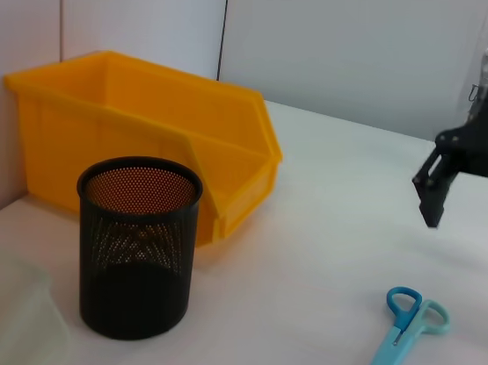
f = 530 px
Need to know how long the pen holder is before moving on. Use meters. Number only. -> 0.128
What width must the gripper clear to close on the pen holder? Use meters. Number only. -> 0.075
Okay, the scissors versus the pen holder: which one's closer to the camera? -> pen holder
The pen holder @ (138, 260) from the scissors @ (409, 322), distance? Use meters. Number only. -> 0.218
